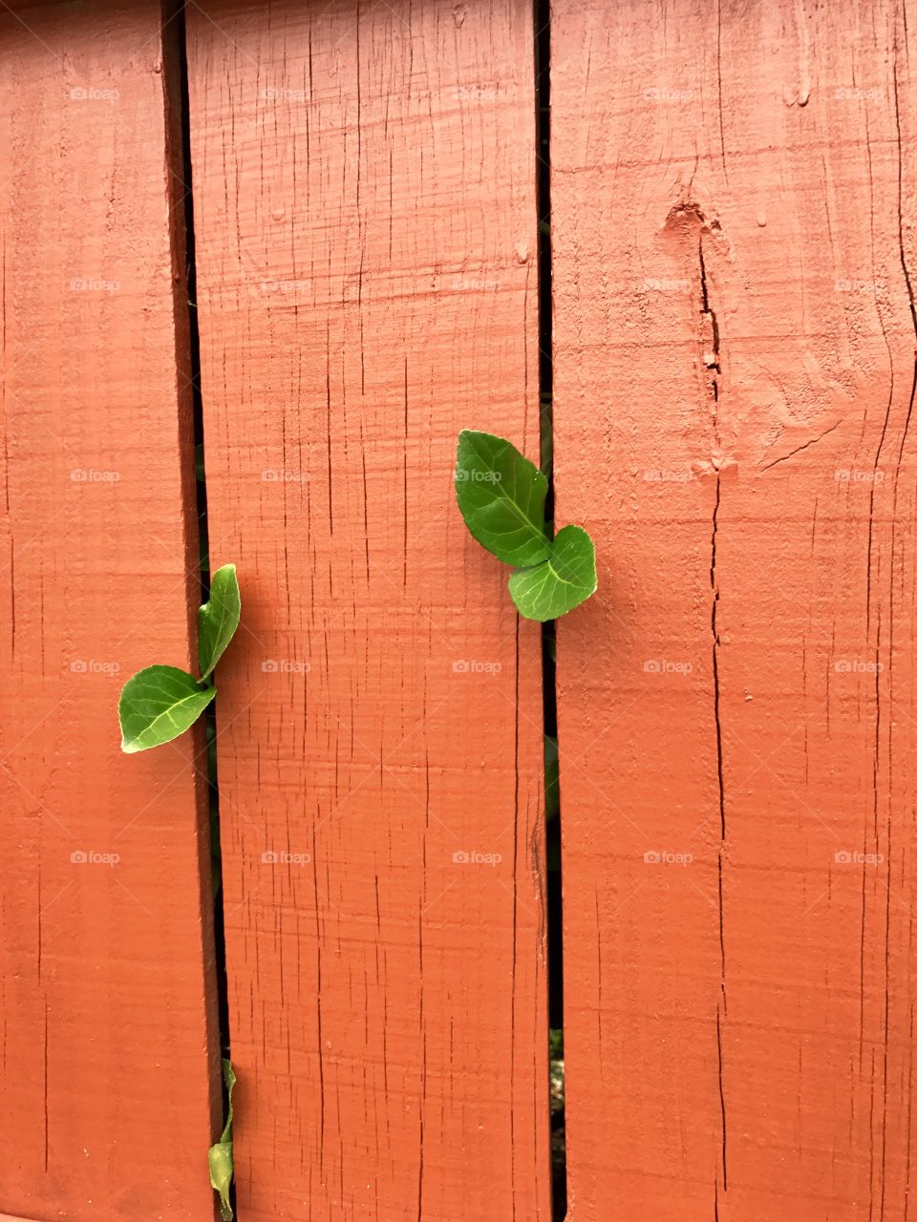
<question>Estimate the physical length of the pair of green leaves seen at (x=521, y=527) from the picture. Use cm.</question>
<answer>About 8.2 centimeters</answer>
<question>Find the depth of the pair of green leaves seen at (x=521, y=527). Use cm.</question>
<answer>About 36.0 centimeters</answer>
